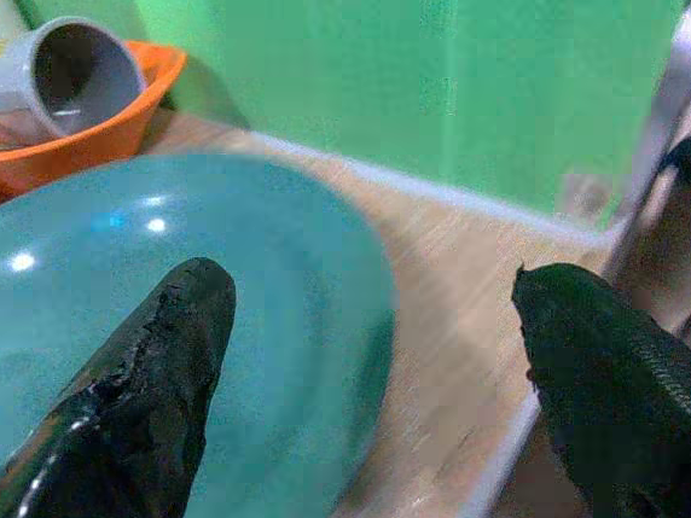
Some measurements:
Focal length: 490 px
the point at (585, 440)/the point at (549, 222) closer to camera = The point at (585, 440).
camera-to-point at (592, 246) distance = 21 centimeters.
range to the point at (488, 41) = 19 centimeters.
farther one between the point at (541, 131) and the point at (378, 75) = The point at (378, 75).
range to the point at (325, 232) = 21 centimeters.
